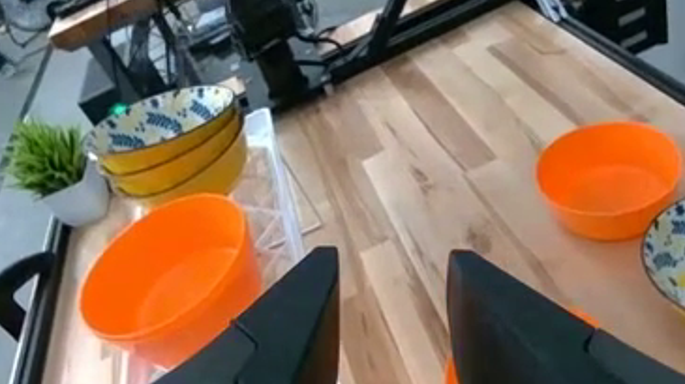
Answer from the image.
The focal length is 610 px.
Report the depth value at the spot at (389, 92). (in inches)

I'd estimate 33.9 in.

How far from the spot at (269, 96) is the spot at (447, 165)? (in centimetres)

It's about 33.1 cm.

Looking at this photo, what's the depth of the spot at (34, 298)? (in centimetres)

About 74.6 cm from the camera.

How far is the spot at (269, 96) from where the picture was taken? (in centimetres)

Maybe 90.2 cm.

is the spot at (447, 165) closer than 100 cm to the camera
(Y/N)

Y

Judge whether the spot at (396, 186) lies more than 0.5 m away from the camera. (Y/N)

Y

